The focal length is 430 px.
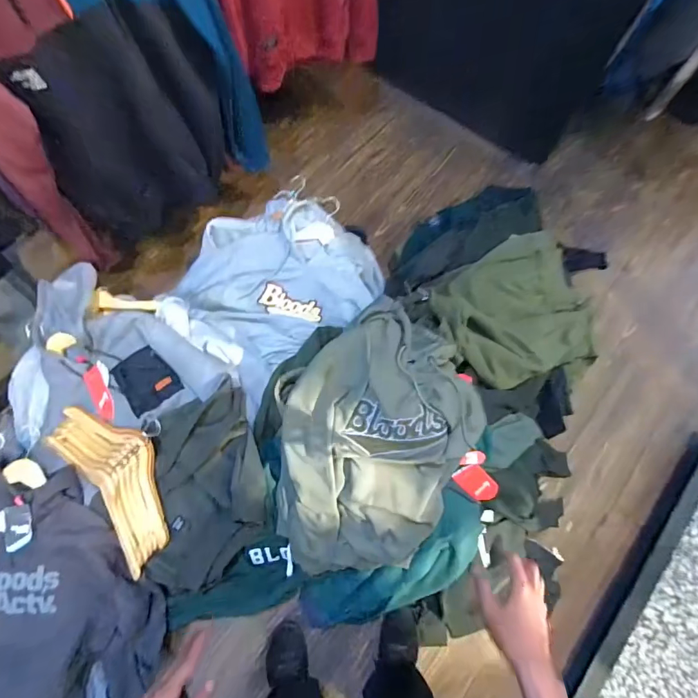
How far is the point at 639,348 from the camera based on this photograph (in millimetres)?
1446

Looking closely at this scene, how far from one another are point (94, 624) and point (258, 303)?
35.12 inches

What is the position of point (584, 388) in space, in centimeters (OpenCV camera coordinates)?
(76.8, 12.9, 139.5)

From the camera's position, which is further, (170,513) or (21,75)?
(170,513)

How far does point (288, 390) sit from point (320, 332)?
0.769 feet

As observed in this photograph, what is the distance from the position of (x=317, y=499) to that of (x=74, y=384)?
71.3 cm

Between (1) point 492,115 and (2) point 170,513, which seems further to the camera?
(1) point 492,115

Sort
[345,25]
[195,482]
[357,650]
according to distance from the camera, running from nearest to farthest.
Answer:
[195,482], [357,650], [345,25]

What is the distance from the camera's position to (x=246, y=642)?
118.6 cm

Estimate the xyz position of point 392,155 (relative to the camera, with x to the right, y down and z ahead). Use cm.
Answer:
(17.7, -79.0, 174.6)

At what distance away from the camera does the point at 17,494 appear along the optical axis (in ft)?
3.217

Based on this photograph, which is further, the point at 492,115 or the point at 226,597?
the point at 492,115

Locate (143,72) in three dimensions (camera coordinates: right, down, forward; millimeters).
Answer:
(-463, -623, 964)

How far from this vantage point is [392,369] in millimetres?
908

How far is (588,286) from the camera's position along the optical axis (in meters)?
1.595

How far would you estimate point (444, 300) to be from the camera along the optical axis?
1229mm

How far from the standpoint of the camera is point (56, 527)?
1.016 metres

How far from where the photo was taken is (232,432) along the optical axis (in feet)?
3.455

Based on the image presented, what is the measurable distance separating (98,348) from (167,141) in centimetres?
58.2

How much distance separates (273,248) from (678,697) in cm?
155.9

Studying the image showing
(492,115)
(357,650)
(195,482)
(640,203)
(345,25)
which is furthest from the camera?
(492,115)

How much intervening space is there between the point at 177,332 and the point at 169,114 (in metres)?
0.556

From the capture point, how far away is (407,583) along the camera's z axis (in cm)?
103.6
